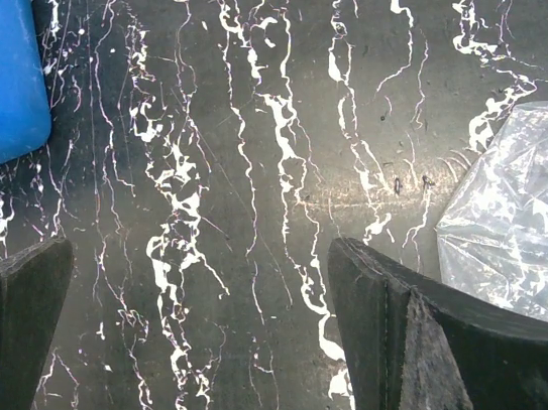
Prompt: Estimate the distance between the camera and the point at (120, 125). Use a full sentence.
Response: The depth of the point at (120, 125) is 42 cm.

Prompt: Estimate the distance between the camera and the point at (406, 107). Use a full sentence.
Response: The depth of the point at (406, 107) is 37 cm.

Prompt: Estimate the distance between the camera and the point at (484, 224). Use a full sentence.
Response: The depth of the point at (484, 224) is 35 cm.

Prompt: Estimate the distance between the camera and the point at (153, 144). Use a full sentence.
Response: The depth of the point at (153, 144) is 41 cm.

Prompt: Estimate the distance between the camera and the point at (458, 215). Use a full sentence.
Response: The depth of the point at (458, 215) is 35 cm.

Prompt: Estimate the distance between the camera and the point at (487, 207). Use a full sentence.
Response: The depth of the point at (487, 207) is 35 cm.

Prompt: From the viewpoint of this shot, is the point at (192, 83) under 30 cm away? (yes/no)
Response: No

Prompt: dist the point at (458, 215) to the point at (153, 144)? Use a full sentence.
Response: From the point at (458, 215) to the point at (153, 144) it is 27 cm.

